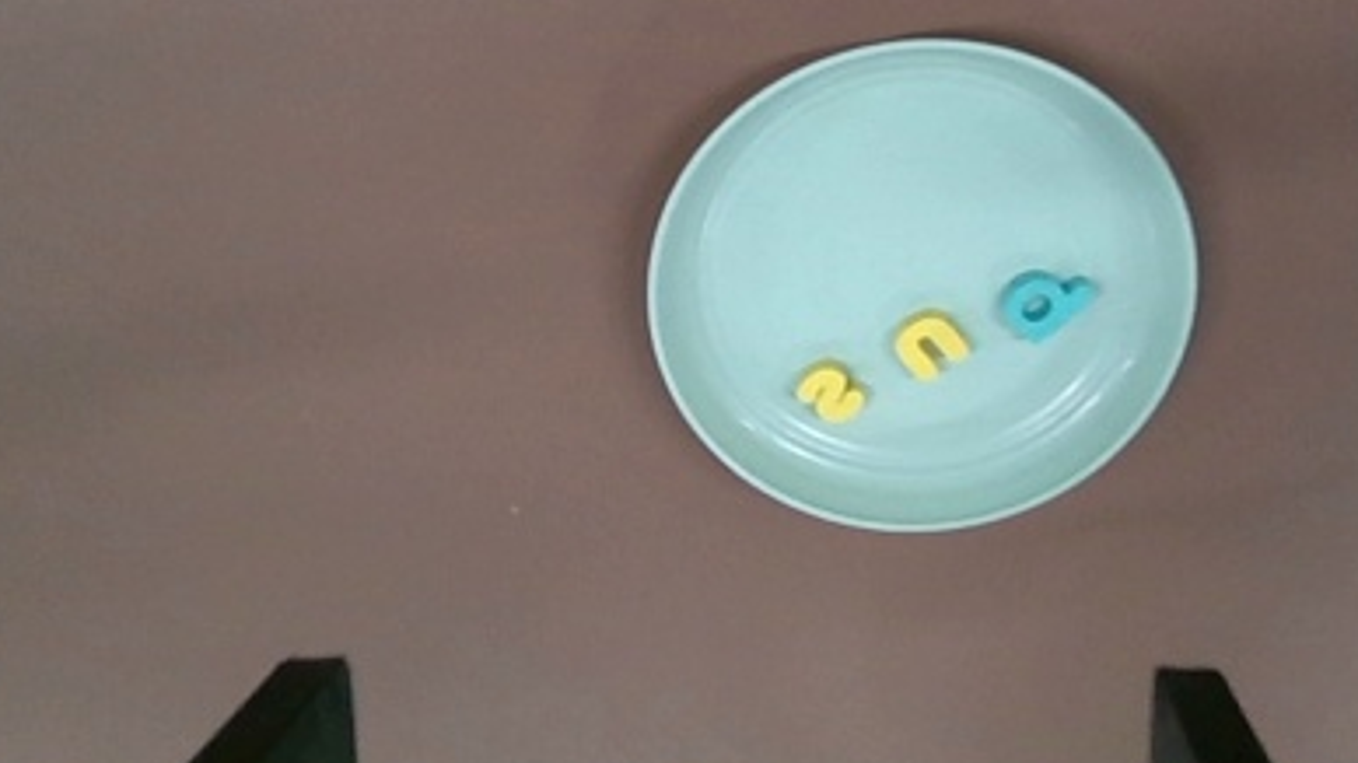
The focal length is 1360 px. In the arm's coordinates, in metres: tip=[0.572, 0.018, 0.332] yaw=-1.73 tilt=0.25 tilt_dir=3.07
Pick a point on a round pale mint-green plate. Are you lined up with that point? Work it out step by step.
Round pale mint-green plate: pixel (890, 183)
Spot straight below the gripper: (790, 33)
Offset right in the picture ≈ 0.034 m
Offset up in the picture ≈ -0.056 m
Picture right, in the arm's axes = (cos(yaw), sin(yaw)) = (cos(-1.73), sin(-1.73)) = (-0.159, -0.987)
Picture up, in the arm's axes = (-sin(yaw), cos(yaw)) = (0.987, -0.159)
Move = offset right × picture right + offset up × picture up = 0.034 × (-0.159, -0.987) + (-0.056) × (0.987, -0.159) = (-0.061, -0.025) m
New position = tip + move = (0.572, 0.018) + (-0.061, -0.025) = (0.511, -0.007) m
Distance to move = √((-0.061)² + (-0.025)²) = 0.066 m
Lined up (within 0.02 m)? 0.066 ≥ 0.02, so no
